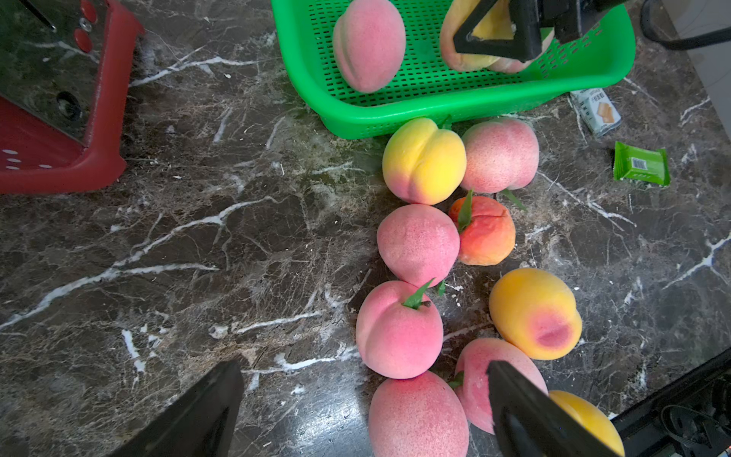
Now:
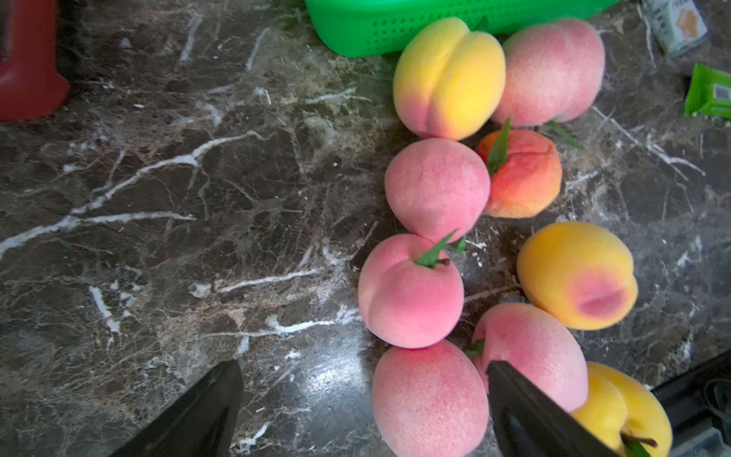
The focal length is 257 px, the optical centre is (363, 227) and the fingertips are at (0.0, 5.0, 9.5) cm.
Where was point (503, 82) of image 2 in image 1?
[465, 164]
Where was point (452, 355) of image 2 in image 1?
[436, 385]
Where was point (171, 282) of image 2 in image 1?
[193, 325]
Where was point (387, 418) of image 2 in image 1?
[383, 443]
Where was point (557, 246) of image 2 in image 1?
[518, 289]
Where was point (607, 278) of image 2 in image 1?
[555, 315]
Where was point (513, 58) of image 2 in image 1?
[472, 145]
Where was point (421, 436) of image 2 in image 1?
[412, 455]
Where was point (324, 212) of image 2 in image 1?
[326, 262]
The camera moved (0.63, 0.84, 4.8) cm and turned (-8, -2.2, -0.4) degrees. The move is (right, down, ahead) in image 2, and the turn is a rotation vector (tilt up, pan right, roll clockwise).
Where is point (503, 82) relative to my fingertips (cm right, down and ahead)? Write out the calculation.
Match in image 1: (465, 164)
Lens distortion: small, but non-square pixels can throw off triangulation
Depth: about 19.0 cm
Right of the camera: about 10.4 cm
Down from the camera: about -10.0 cm
Offset = (right, down, depth) - fingertips = (10.4, -10.0, 19.0) - (0.0, 5.0, 9.5) = (10.4, -15.0, 9.5) cm
Would closing now pinch that exact spot? no
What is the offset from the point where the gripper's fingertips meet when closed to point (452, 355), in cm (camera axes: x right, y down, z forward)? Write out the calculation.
Match in image 1: (436, 385)
Lens distortion: small, but non-square pixels can throw off triangulation
Depth: about 18.5 cm
Right of the camera: about 6.5 cm
Down from the camera: about 8.7 cm
Offset = (right, down, depth) - fingertips = (6.5, 8.7, 18.5) - (0.0, 5.0, 9.5) = (6.5, 3.7, 9.0) cm
Would closing now pinch that exact spot? no
